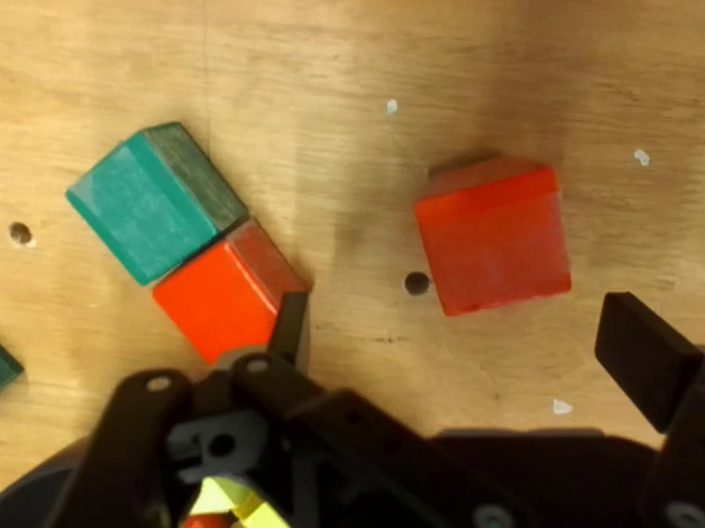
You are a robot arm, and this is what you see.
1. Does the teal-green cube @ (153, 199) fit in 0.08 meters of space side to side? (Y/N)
Y.
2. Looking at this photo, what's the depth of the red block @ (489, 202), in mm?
155
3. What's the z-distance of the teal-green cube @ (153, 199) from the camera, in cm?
17.3
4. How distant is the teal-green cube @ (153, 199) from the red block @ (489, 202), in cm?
10.5
